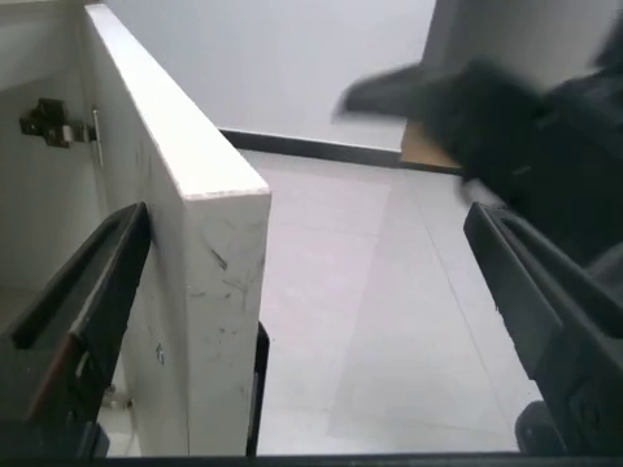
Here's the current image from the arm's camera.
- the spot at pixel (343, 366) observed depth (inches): 35.5
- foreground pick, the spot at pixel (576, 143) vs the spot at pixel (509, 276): spot at pixel (509, 276)
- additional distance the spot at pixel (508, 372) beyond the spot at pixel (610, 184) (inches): 33.0
